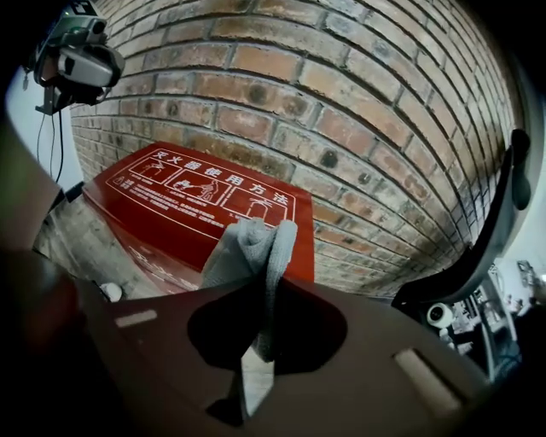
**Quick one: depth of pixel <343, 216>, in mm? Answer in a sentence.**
From the lens, pixel <343, 216> is about 299 mm away.

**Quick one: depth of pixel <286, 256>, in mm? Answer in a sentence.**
From the lens, pixel <286, 256> is about 102 mm away.

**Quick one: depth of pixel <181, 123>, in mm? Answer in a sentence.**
From the lens, pixel <181, 123> is about 211 mm away.

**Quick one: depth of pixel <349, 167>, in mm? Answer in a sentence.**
From the lens, pixel <349, 167> is about 226 mm away.

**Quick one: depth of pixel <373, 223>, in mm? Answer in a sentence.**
From the lens, pixel <373, 223> is about 295 mm away.

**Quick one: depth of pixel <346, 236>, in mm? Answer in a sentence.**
From the lens, pixel <346, 236> is about 339 mm away.

